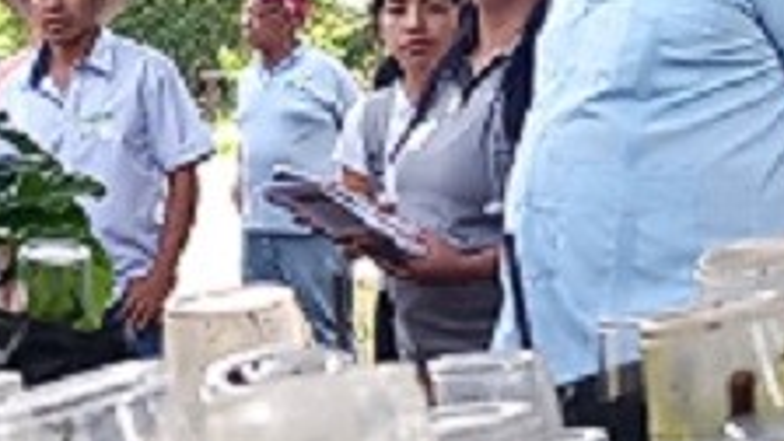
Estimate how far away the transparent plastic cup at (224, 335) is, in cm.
162.9
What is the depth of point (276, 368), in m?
1.229
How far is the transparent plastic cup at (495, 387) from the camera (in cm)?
139.5
